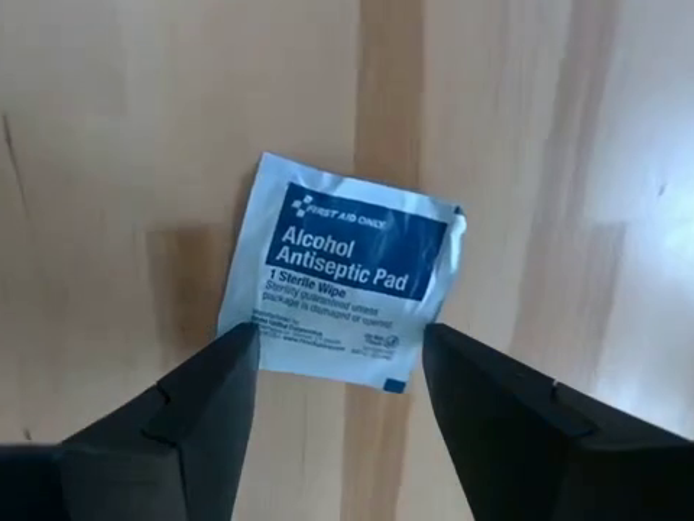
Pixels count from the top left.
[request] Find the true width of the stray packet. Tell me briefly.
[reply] The stray packet has a width of 4.9 cm.
